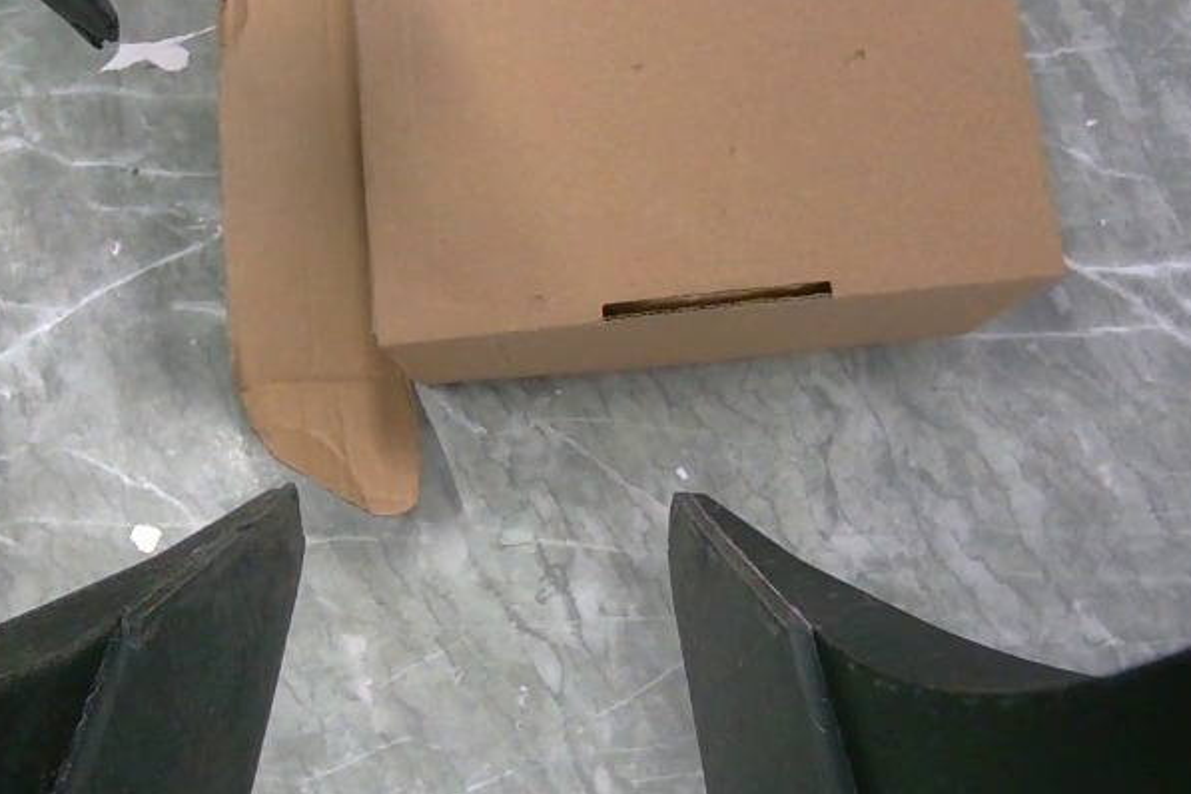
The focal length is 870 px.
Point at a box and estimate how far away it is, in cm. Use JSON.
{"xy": [699, 152], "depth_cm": 23.2}
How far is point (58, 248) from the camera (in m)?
0.31
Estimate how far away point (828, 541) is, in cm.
27.7
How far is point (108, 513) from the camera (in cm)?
29.7
